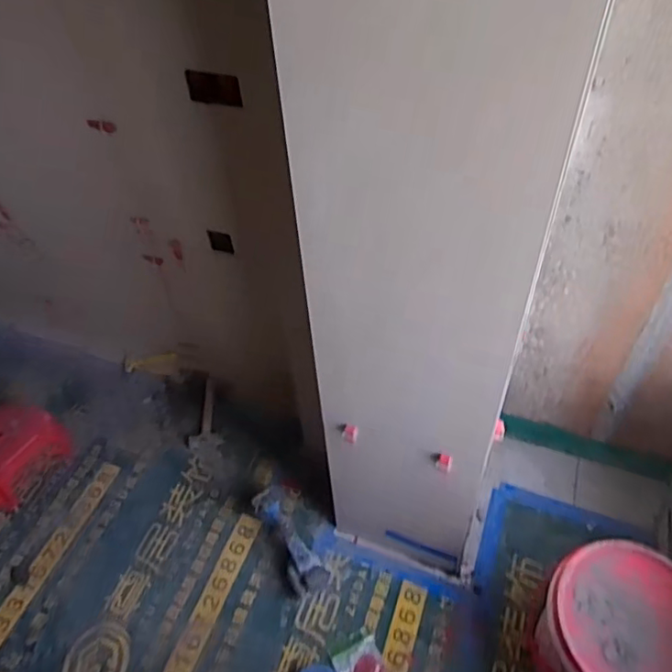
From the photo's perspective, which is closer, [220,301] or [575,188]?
[575,188]

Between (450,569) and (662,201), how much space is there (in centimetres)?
101.4

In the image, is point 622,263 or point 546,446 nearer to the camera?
point 622,263

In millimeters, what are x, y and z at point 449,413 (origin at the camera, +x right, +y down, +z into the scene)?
(202, 135, 1026)

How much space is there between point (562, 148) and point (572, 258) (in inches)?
26.87

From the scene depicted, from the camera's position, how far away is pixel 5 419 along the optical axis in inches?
65.04

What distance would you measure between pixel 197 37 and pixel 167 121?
23.4 cm

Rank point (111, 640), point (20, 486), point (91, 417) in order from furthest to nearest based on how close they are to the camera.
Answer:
1. point (91, 417)
2. point (20, 486)
3. point (111, 640)

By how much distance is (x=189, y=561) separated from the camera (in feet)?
5.169

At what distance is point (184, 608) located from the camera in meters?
1.505

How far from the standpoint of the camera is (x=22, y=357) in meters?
1.904

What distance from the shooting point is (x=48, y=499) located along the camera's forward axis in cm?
165.9

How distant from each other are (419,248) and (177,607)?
1187 mm

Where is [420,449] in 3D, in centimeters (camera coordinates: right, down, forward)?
(16.5, 21.7, 113.2)

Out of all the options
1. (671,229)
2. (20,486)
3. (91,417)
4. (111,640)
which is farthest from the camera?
(91,417)

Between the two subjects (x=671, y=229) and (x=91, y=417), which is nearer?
(x=671, y=229)

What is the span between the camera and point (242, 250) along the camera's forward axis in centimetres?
148.5

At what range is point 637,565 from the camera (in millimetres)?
1213

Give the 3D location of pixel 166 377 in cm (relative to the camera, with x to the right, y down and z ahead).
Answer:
(-55.5, 12.9, 190.5)

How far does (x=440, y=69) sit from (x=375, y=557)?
1.298 meters

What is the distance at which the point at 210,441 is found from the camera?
1.760m

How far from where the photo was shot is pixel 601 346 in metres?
1.375

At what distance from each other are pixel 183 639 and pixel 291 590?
273 mm
